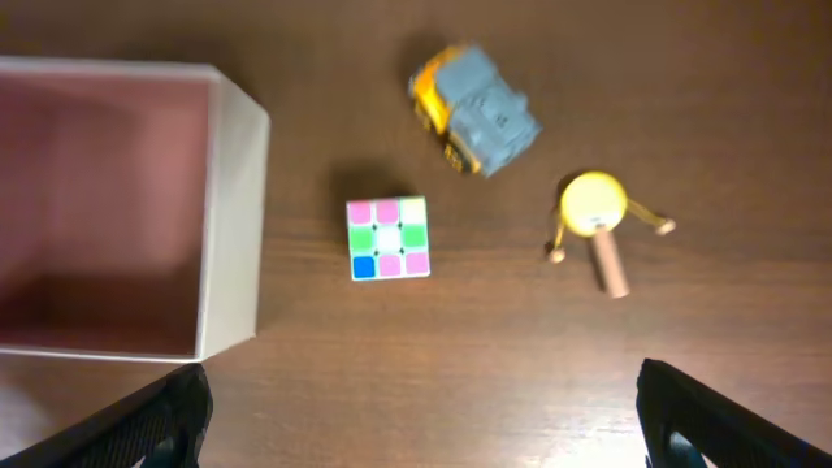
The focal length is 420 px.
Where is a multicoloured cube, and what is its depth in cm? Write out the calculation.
Pixel: (385, 221)
Opposite edges: (385, 199), (391, 279)
Size in the image = sqrt((391 - 385)**2 + (279 - 199)**2) = 80 px
Physical size ~ 5.8 cm
Distance = focal length * physical size / size in the image = 420 * 5.8 / 80 = 30.4 cm
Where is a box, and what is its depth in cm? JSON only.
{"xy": [134, 138], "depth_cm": 36.7}
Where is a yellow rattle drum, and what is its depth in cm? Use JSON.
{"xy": [593, 206], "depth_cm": 34.6}
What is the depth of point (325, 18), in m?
0.369
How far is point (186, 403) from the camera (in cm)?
8.6
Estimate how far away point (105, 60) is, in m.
0.373
